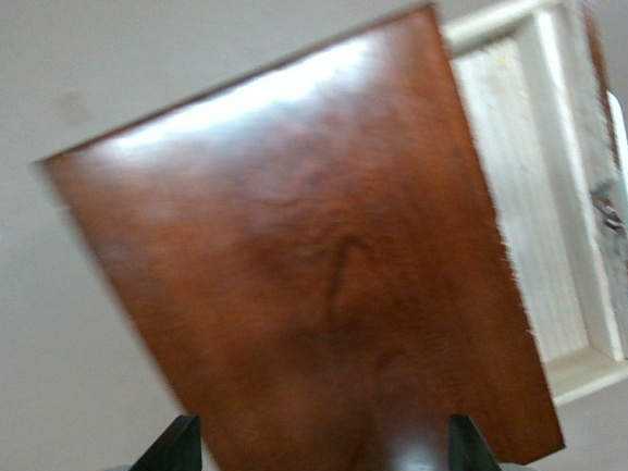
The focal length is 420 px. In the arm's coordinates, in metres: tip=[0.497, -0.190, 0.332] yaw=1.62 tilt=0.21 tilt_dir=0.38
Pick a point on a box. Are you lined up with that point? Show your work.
Box: pixel (305, 282)
Where the gripper would land: (323, 305)
Offset right in the picture ~ -0.011 m
Offset up in the picture ~ 0.017 m
Picture right, in the arm's axes = (cos(yaw), sin(yaw)) = (cos(1.62), sin(1.62)) = (-0.049, 0.999)
Picture up, in the arm's axes = (-sin(yaw), cos(yaw)) = (-0.999, -0.049)
Move = offset right * picture right + offset up * picture up = -0.011 * (-0.049, 0.999) + 0.017 * (-0.999, -0.049) = (-0.016, -0.012) m
Goal = tip + move = (0.497, -0.190) + (-0.016, -0.012) = (0.481, -0.202) m
Distance to move = sqrt((-0.016)**2 + (-0.012)**2) = 0.02000 m
Lined up (within 0.02 m)? 0.02000 >= 0.02, so no
